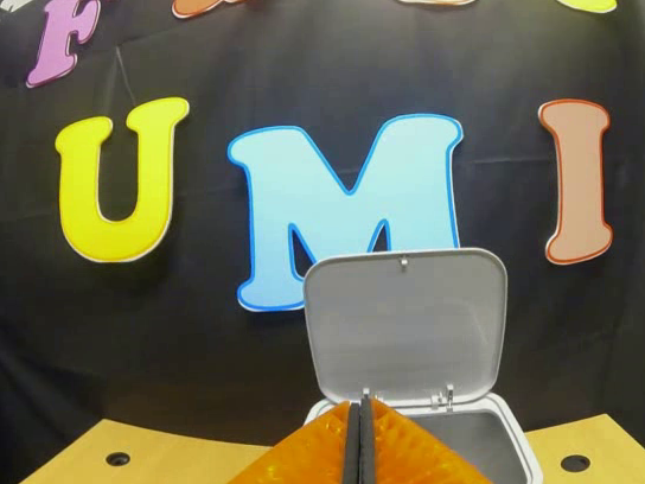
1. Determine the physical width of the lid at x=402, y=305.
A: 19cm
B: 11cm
A
